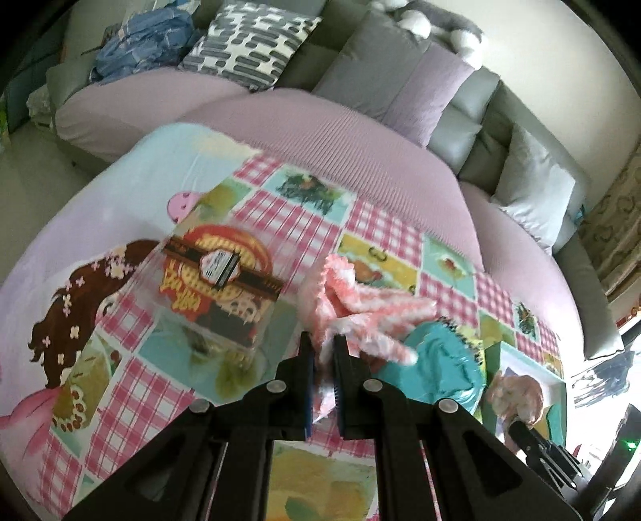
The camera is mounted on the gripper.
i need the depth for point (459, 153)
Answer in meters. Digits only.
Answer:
0.738
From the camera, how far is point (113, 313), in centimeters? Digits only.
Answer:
16.2
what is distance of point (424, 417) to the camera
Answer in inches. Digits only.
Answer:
2.6
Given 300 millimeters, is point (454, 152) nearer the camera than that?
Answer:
No.
